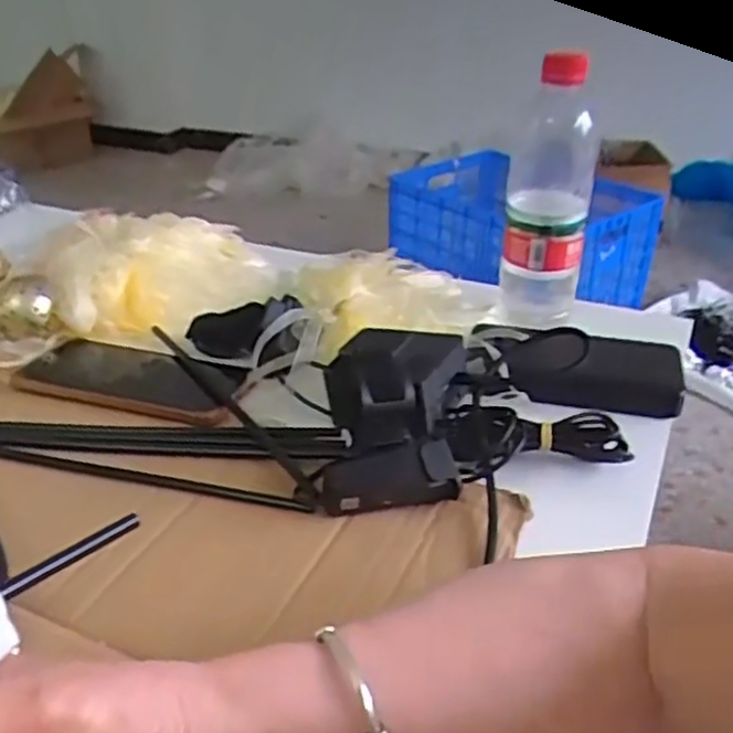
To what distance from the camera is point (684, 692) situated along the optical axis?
287 millimetres

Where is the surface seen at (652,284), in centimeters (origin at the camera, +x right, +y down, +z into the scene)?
(92.7, -26.6, 242.7)

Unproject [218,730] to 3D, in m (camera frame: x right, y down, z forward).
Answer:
(-0.051, 0.125, 0.258)

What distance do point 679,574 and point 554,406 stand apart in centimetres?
24.9

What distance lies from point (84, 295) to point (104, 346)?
0.05 m

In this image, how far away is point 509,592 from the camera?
1.010 feet

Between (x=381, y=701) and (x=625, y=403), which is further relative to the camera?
(x=625, y=403)

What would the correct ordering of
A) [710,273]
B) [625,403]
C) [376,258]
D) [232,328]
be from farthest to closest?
[710,273] > [376,258] > [232,328] > [625,403]

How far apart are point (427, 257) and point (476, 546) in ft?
6.54

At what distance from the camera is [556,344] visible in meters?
0.53

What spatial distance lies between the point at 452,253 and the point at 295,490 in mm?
2028

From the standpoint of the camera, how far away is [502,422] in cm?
49.6

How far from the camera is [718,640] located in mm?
283

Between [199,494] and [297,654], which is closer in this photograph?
[297,654]

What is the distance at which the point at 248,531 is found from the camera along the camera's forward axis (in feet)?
1.44

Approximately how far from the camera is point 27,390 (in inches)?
21.85

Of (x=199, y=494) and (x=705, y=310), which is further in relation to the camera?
(x=705, y=310)

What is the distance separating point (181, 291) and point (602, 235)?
159.3cm

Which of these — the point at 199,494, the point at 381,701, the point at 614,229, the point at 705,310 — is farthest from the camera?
the point at 705,310

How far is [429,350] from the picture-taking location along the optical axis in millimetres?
516

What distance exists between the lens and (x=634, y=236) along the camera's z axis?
7.014ft

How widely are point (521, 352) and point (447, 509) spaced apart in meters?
0.15

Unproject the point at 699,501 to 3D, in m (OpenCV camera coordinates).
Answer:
(0.713, 0.290, 1.607)
